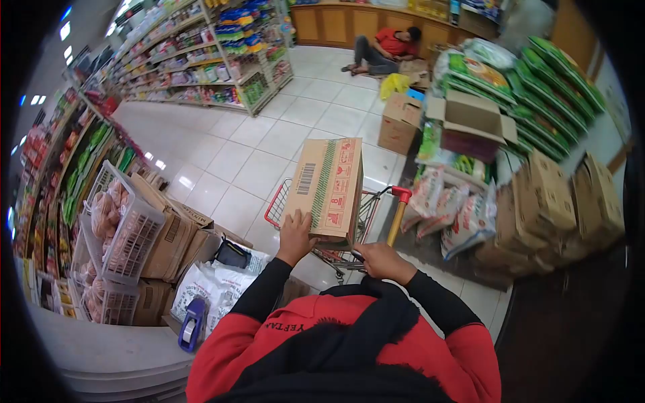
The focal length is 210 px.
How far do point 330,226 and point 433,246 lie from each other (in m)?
1.098

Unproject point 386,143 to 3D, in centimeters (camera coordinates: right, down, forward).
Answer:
(51.9, -46.7, 166.2)

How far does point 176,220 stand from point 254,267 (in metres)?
0.364

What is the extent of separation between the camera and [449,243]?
1192 millimetres

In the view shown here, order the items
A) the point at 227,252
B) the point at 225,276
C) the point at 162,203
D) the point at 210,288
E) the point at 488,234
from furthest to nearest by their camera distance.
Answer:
1. the point at 488,234
2. the point at 227,252
3. the point at 225,276
4. the point at 210,288
5. the point at 162,203

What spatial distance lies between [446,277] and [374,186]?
89.4 centimetres

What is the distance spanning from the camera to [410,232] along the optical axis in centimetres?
133.1

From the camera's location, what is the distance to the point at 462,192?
1.056 meters

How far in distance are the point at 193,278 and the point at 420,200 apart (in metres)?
1.193

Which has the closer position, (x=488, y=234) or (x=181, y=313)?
(x=181, y=313)

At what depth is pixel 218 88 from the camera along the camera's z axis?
2.025 m

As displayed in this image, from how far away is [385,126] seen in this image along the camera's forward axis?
1.519 metres

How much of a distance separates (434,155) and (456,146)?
0.527 ft

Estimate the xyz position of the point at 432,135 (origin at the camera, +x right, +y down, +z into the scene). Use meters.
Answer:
(0.706, -0.413, 1.188)

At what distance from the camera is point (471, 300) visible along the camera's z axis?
3.415ft

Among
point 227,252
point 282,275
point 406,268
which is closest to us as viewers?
point 406,268

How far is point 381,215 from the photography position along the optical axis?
1.444 metres

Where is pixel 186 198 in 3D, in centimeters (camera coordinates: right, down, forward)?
(-146.7, 0.4, 181.6)

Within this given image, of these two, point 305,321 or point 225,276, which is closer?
point 305,321

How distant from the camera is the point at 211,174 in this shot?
6.270ft

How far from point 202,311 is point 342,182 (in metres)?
0.632

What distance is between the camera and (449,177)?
1.091 metres

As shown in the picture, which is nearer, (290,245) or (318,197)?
(290,245)
